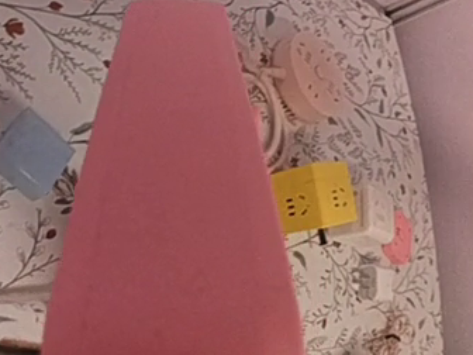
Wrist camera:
(1) The light blue cube at pixel [30, 155] width, in millimeters?
Solution: 43
